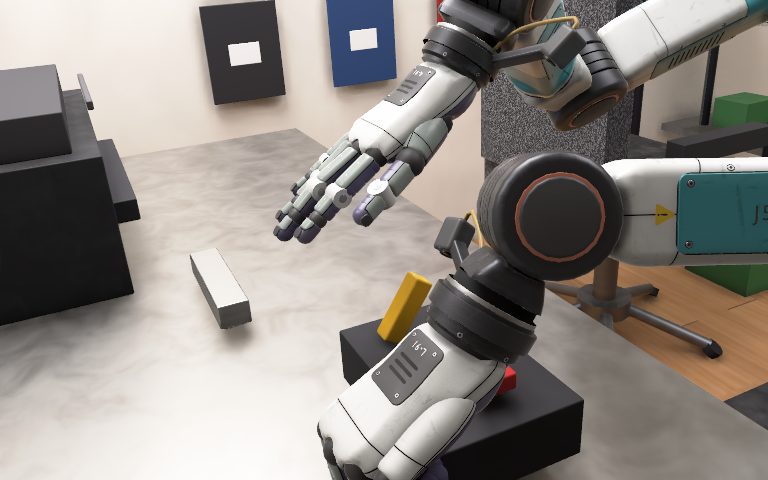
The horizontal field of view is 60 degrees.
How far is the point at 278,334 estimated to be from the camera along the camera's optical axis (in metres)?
0.731

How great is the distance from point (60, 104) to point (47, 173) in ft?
0.339

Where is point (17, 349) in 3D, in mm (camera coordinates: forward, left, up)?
(734, 402, -120)

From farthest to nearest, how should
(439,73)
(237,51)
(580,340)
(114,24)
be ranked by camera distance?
(237,51) > (114,24) > (580,340) > (439,73)

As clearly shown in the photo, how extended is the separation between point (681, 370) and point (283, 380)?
5.054ft

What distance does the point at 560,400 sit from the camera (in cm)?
48.2

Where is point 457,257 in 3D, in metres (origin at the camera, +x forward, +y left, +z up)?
(0.445, -0.049, -0.012)

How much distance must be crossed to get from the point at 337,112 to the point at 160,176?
109.8cm

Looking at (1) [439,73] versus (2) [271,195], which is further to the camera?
(2) [271,195]

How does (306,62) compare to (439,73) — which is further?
(306,62)

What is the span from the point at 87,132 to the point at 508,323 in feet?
2.328

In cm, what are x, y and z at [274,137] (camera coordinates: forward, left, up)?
(150.1, 24.5, 23.0)

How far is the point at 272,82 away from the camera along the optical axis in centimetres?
212.8

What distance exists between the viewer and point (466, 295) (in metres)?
0.367

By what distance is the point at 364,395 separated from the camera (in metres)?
0.385

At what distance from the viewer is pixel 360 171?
0.501 m

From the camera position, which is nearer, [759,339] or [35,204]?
[35,204]

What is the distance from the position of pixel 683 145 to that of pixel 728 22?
0.755m

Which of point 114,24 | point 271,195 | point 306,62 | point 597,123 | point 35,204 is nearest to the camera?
point 35,204

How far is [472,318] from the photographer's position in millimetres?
360

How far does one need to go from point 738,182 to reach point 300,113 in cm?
198.8

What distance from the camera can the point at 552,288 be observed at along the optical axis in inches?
87.17

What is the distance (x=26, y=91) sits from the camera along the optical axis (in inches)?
35.23
